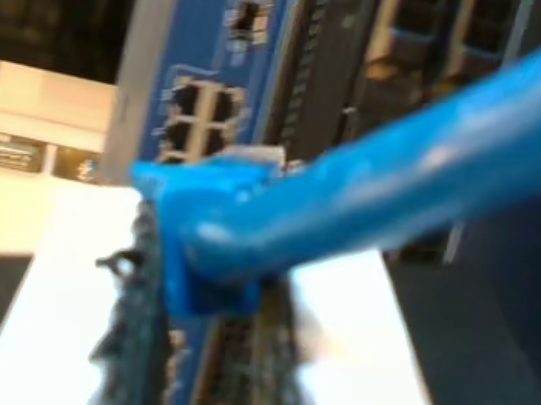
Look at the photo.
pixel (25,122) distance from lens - 258.5 cm
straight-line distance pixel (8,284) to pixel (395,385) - 3.7 cm
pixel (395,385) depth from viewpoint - 7.4 cm
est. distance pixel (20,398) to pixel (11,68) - 257.5 cm
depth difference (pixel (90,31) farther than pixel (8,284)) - 234.0 cm
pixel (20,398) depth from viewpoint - 7.0 cm
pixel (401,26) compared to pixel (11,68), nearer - Pixel (401,26)
